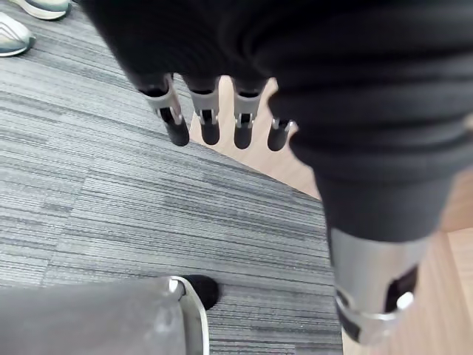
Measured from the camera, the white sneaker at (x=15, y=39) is 491 mm away.
